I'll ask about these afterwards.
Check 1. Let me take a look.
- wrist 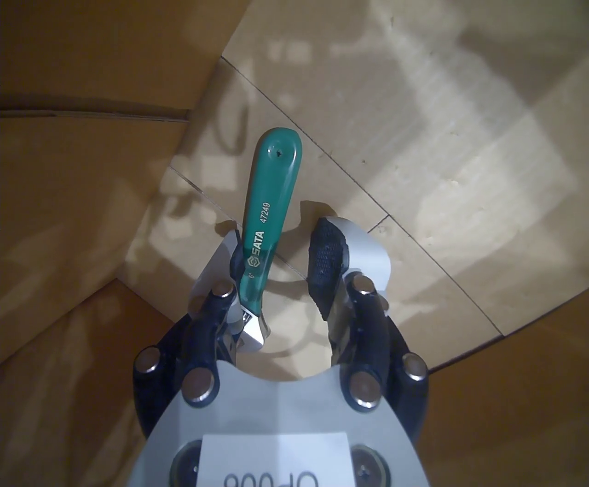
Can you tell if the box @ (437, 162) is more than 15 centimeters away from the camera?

yes

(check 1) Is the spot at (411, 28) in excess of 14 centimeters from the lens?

yes

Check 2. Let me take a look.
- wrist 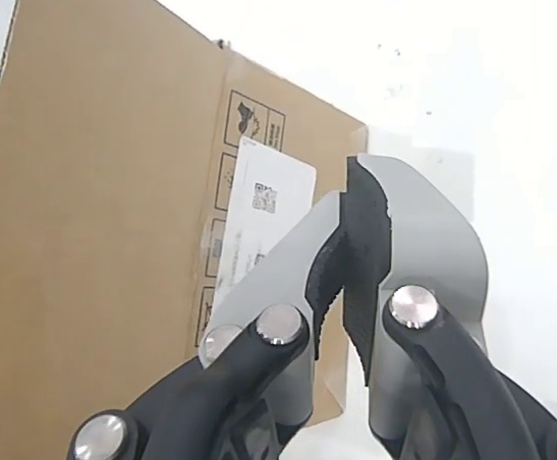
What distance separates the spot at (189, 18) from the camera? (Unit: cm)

Its depth is about 60.6 centimeters.

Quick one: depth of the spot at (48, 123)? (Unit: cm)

It's 19.8 centimeters away.

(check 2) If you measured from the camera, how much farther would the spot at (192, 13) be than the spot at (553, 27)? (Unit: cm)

The gap is 29.9 centimeters.

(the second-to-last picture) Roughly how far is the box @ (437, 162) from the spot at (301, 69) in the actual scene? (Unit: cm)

Somewhere around 19.5 centimeters.

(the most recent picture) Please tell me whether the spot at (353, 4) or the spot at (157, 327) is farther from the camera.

The spot at (353, 4) lies farther out.

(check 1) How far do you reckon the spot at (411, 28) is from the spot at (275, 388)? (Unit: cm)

They're about 33.6 centimeters apart.

